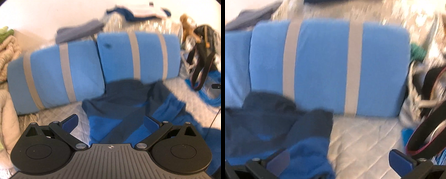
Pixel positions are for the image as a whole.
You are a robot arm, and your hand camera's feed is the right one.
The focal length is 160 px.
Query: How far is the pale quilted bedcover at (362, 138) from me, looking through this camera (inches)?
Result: It's roughly 18.1 in from the lens.
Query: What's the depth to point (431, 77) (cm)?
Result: Its depth is about 41.8 cm.
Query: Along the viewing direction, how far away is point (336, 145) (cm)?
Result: I'd say 43.7 cm.
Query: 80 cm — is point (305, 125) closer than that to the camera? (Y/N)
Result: Y
